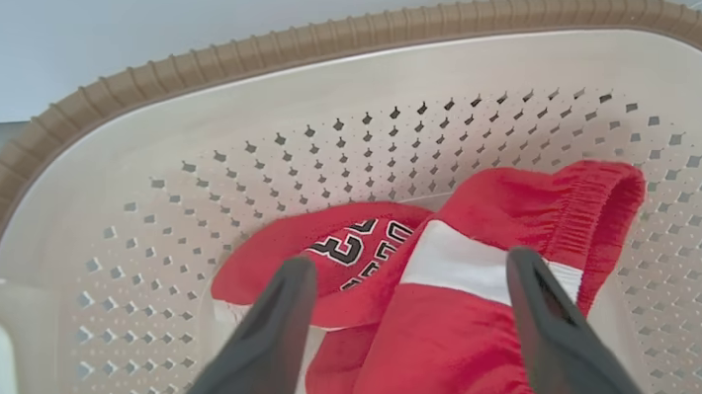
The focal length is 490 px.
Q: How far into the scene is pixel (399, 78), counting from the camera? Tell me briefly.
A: The z-distance from the camera to pixel (399, 78) is 16 cm.
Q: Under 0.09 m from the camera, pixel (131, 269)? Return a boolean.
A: false
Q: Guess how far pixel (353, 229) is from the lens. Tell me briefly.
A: In camera coordinates, pixel (353, 229) has a depth of 23 cm.
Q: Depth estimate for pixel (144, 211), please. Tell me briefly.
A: The depth of pixel (144, 211) is 19 cm.
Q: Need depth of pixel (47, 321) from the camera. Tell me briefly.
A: Looking through the camera, pixel (47, 321) is about 18 cm away.
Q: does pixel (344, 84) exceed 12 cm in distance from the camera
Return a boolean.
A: true
